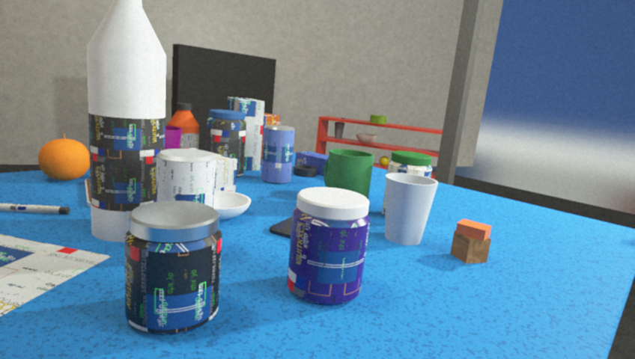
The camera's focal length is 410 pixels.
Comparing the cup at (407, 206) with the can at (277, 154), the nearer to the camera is the cup.
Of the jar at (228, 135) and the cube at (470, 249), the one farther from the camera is the jar.
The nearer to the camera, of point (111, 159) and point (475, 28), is point (111, 159).
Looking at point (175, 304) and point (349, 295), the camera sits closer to point (175, 304).
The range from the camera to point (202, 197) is 46.8 cm.
